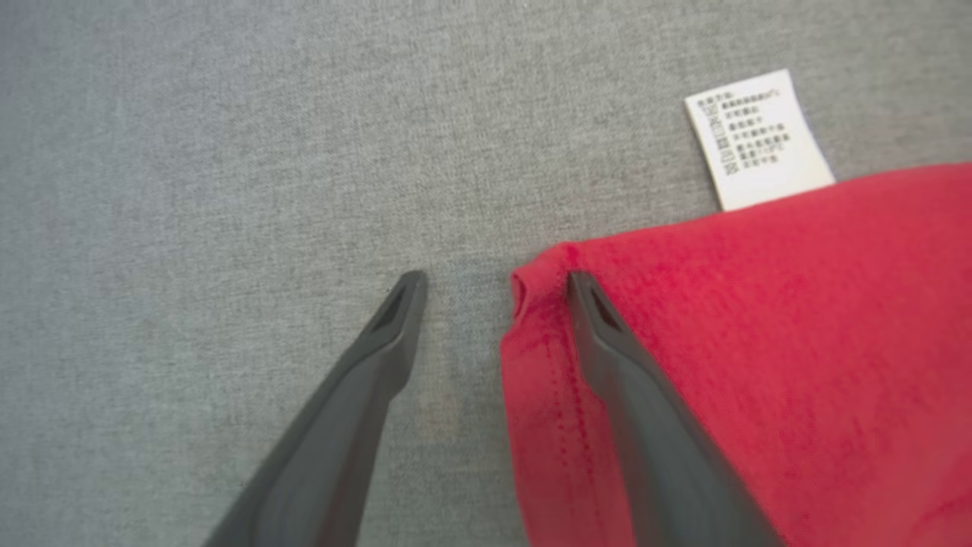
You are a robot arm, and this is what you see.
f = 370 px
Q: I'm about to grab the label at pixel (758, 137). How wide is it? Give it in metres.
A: Roughly 0.027 metres.
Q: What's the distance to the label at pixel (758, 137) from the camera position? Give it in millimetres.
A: About 91 millimetres.
